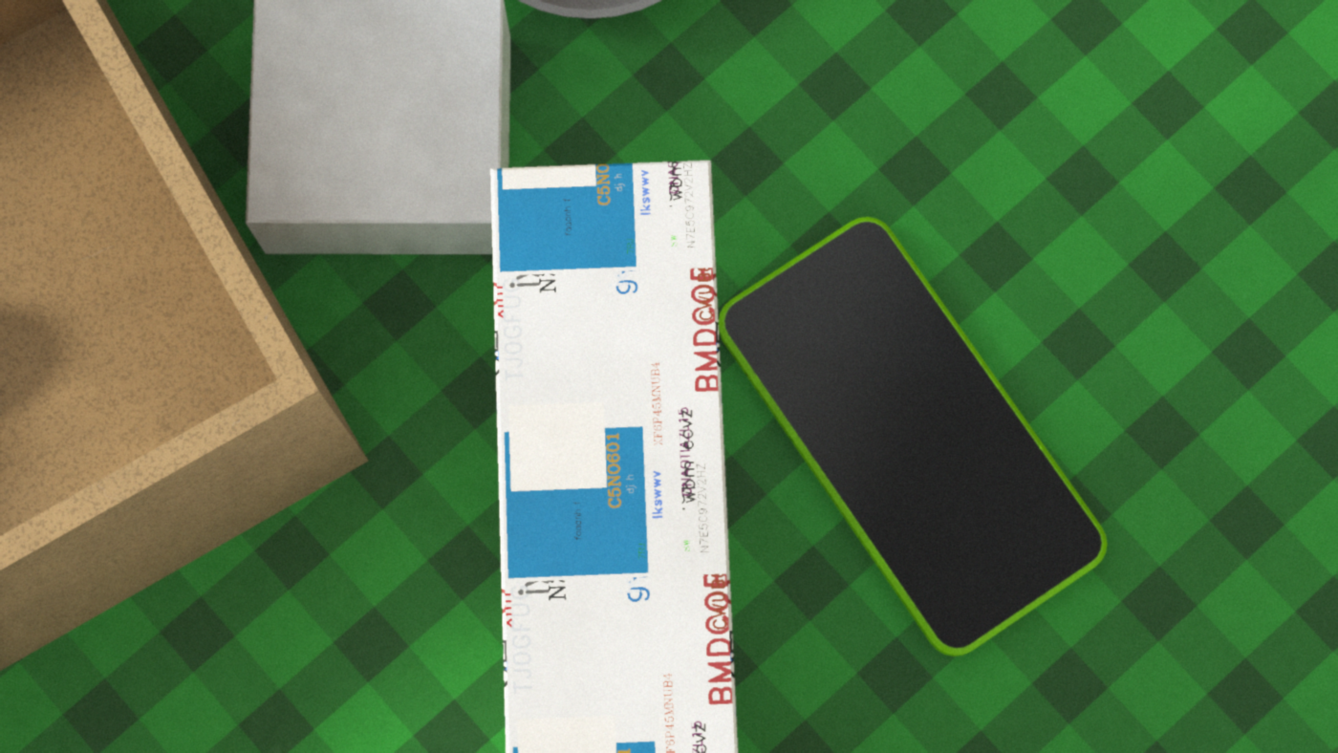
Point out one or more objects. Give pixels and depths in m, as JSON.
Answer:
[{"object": "box", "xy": [377, 125], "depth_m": 0.787}]

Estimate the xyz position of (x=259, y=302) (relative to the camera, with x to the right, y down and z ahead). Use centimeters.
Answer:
(-11.8, -2.1, 69.4)

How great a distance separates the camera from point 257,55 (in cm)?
79.2

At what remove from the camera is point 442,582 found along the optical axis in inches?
31.44

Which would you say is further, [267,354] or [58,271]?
[58,271]

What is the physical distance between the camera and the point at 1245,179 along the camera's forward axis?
82.7 centimetres

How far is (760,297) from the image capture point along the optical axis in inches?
31.89

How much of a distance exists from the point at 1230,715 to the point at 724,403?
196 millimetres

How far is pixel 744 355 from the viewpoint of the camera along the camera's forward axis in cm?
80.6

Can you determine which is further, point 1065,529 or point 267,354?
point 1065,529

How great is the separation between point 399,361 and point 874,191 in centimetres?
17.2

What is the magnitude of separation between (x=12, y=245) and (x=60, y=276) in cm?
2.0

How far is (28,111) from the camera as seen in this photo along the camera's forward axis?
828 millimetres

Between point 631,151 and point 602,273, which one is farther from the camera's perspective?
point 631,151

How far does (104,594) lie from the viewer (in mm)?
775

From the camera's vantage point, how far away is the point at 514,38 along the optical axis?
83.7cm

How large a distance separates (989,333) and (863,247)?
0.171 feet

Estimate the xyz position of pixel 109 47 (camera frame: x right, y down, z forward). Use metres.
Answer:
(-0.165, -0.097, 0.710)
